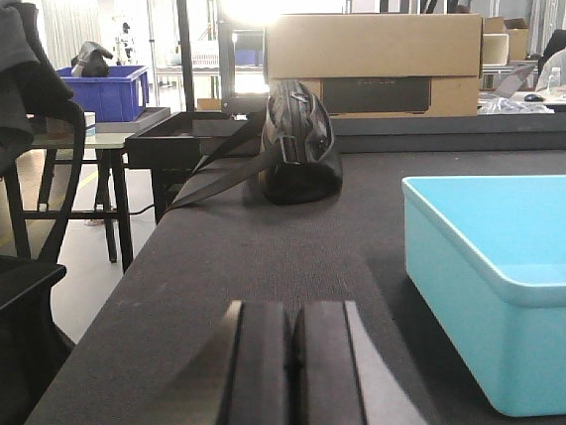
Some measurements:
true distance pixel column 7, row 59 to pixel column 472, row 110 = 94.6 cm
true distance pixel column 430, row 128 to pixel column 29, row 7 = 87.2 cm
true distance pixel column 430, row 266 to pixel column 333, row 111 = 68.5 cm
